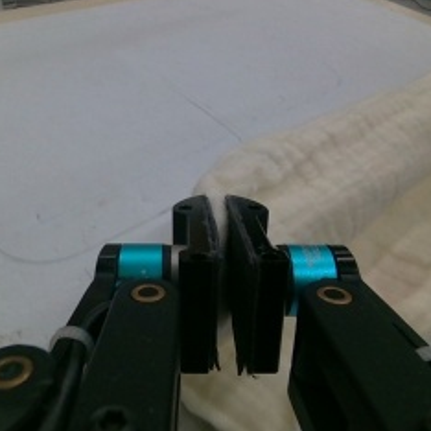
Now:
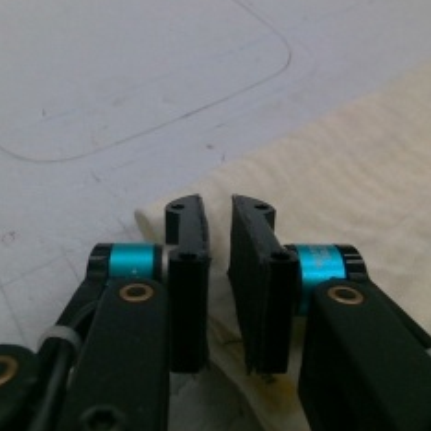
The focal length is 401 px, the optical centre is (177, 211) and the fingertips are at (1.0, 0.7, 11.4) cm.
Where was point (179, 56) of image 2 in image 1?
[152, 157]
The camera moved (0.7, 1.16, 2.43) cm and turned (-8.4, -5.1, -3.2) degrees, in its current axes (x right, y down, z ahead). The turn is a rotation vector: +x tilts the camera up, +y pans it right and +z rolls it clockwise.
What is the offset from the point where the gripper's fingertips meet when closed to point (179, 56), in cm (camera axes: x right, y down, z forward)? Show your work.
Match in image 1: (152, 157)
Lens distortion: small
With the camera's turn undone = (152, 157) rotated by (8.4, 5.1, 3.2) degrees = (192, 95)
Disparity in y = 95 - 56 = 39 px
Pixels from centre = 95 - 211 = -116 px
Depth = (focal length * move down - pixels from centre * move ahead) / disparity = (401 * 1.16 - (-116) * 2.43) / 39 = (465.16 - (-281.88)) / 39 = 747.04 / 39 = 19.2 cm
Right of the camera = (x - centre x) * depth / focal length = (179 - 177) * 19.2 / 401 = 0.1 cm
Down from the camera = (y - centre y) * depth / focal length = (56 - 211) * 19.2 / 401 = -7.4 cm
Offset = (right, down, depth) - fingertips = (0.1, -7.4, 19.2) - (1.0, 0.7, 11.4) = (-0.9, -8.1, 7.8) cm
Would the fingertips close on that exact spot? no
